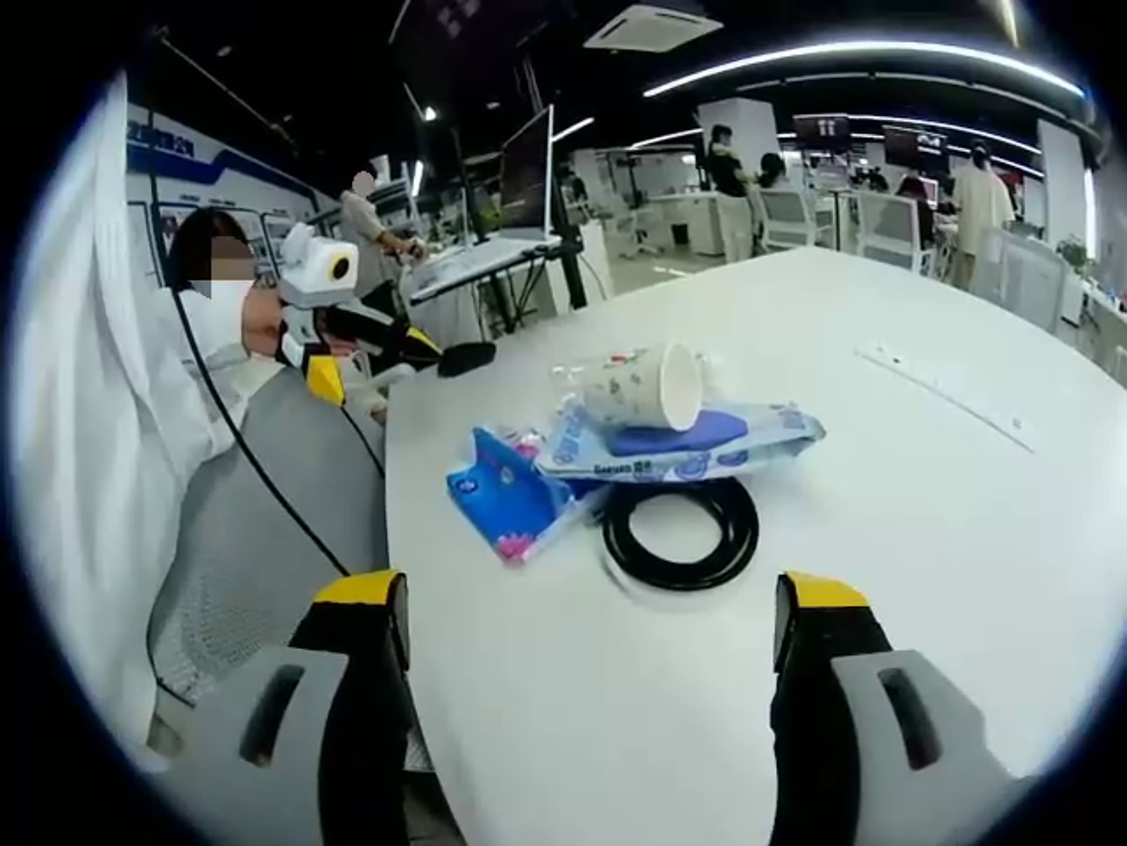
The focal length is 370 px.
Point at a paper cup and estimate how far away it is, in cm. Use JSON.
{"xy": [652, 388], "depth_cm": 26.7}
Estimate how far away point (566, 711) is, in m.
0.156
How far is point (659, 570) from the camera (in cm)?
21.6
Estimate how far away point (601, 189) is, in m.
4.723
